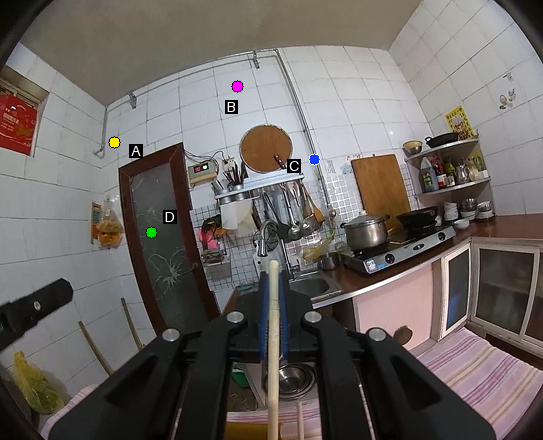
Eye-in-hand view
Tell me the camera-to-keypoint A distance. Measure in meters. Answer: 1.42
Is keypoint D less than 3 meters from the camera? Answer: Yes
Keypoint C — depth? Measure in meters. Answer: 1.44
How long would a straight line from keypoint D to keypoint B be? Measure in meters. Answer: 1.38
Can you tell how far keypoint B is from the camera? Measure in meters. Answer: 1.45
